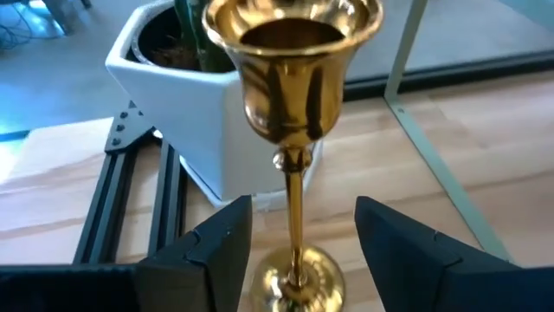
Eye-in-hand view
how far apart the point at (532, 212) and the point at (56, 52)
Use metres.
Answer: Just about 2.969 metres.
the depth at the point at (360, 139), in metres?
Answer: Looks like 0.290 metres.
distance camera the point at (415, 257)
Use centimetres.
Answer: Roughly 6.8 centimetres.
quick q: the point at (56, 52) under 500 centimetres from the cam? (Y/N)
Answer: Y.
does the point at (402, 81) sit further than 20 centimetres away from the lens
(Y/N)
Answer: Y.
